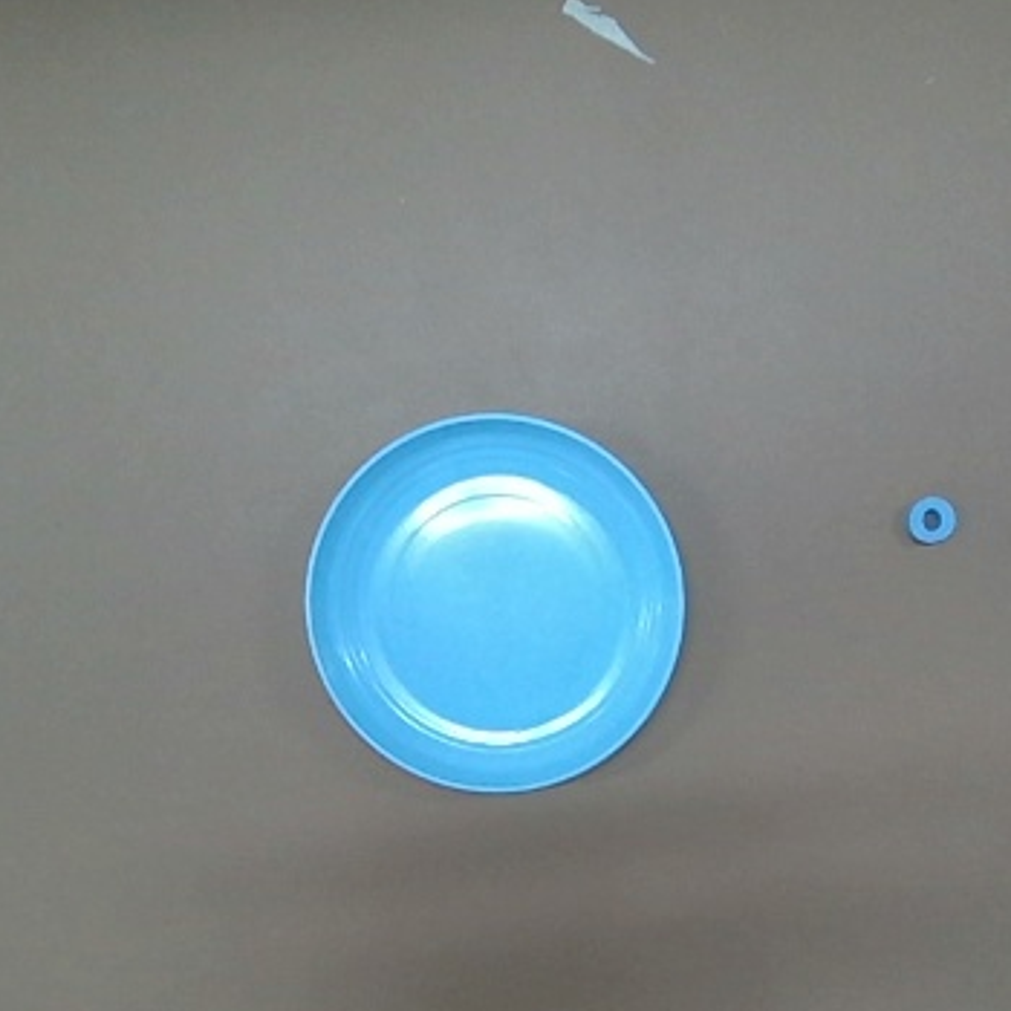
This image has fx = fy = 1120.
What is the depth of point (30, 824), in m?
0.614
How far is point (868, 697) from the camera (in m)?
0.615
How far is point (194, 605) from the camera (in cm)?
60.2
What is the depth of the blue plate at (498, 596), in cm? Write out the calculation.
Real size: about 19.6 cm
Edges: (495, 414), (495, 790)
Size in pixels = 790 - 414 = 376 px
Depth = focal length * real size / size in pixels = 1120 * 19.6 / 376 = 58.4 cm
